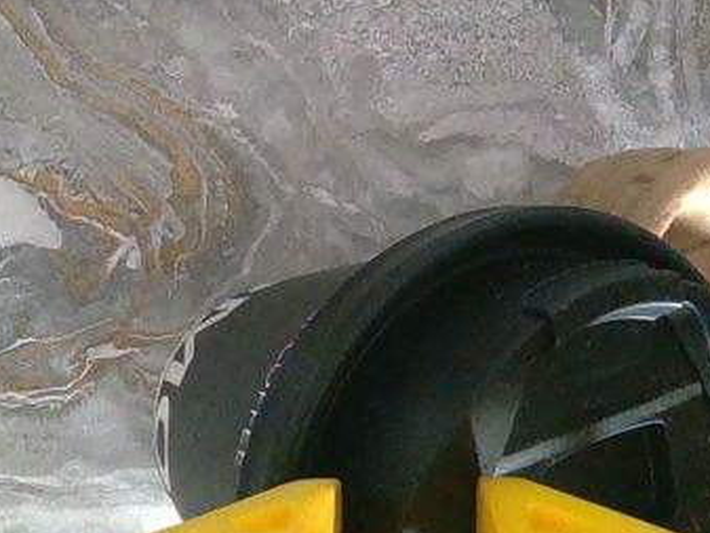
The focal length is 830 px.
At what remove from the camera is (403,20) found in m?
0.23

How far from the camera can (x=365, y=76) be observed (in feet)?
0.73

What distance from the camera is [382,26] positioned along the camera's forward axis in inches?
8.90

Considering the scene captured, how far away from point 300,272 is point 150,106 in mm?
56

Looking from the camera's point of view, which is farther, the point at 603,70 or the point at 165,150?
the point at 603,70

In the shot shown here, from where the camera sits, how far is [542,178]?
0.25 m

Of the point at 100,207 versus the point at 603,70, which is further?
the point at 603,70

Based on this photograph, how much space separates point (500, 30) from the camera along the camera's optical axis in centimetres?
24.4

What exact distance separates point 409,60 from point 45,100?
0.10m

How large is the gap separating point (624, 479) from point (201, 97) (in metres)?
0.14

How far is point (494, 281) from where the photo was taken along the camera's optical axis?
0.10 m

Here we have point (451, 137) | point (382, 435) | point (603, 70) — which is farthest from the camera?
point (603, 70)

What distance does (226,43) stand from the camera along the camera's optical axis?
0.677 ft

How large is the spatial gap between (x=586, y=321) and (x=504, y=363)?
0.01 metres

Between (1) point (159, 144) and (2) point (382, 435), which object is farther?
(1) point (159, 144)

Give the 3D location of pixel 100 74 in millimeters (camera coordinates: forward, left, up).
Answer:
(193, 59, 45)

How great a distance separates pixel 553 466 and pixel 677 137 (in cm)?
20.7

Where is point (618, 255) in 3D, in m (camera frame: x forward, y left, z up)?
(0.120, -0.039, 0.002)

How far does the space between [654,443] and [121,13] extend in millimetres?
153

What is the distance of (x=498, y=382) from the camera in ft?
0.30

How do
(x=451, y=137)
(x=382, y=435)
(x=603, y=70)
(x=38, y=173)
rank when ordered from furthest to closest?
1. (x=603, y=70)
2. (x=451, y=137)
3. (x=38, y=173)
4. (x=382, y=435)

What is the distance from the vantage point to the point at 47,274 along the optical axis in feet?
0.62

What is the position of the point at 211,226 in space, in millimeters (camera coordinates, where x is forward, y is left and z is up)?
(205, 35, 10)
